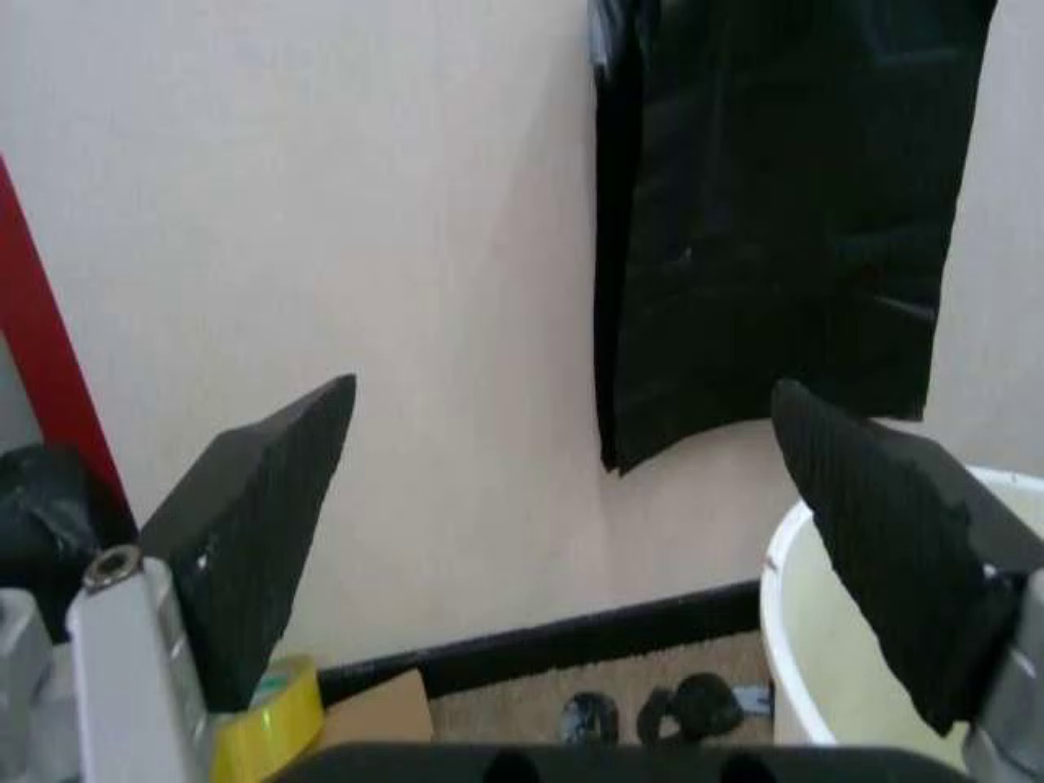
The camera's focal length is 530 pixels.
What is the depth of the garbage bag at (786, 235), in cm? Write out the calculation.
Physical size ≈ 30.2 cm
Endpoints: (597, 235), (948, 235)
Size in the image = 948 − 597 = 351 px
Distance = focal length × physical size ÷ size in the image = 530 × 30.2 ÷ 351 = 45.6 cm
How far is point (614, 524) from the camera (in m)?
0.564
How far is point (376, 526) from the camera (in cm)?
53.0
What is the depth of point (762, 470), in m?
0.563
